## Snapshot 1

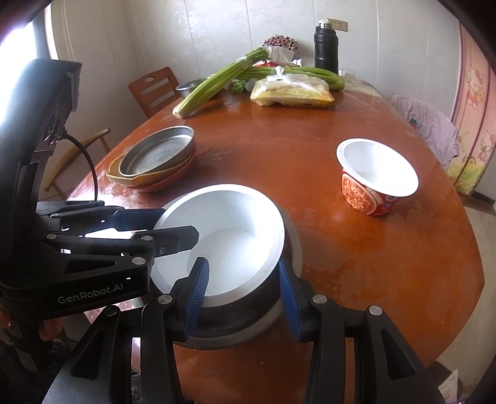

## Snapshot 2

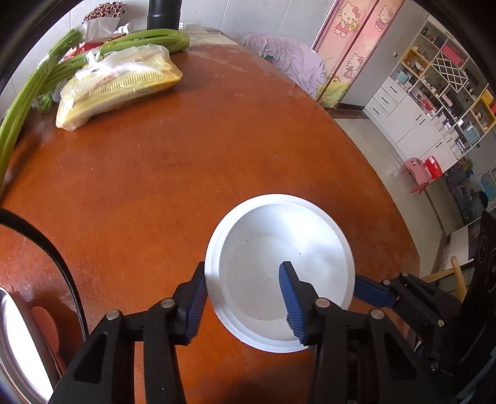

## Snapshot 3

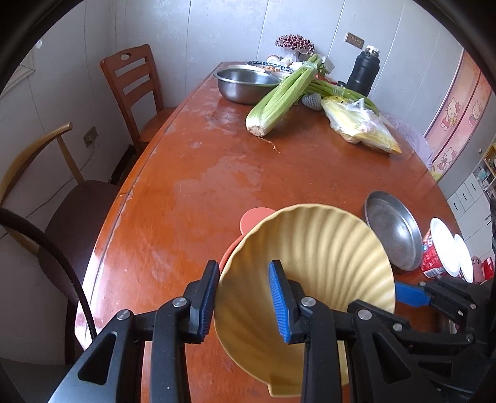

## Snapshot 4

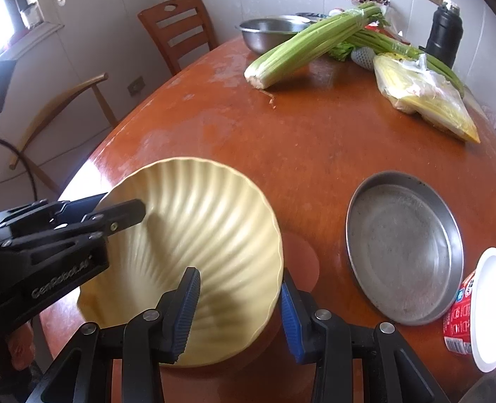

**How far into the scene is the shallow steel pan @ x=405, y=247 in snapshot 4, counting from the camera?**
Around 15.5 centimetres

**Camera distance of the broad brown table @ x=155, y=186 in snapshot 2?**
Around 17.6 centimetres

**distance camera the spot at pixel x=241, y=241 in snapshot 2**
Around 15.4 centimetres

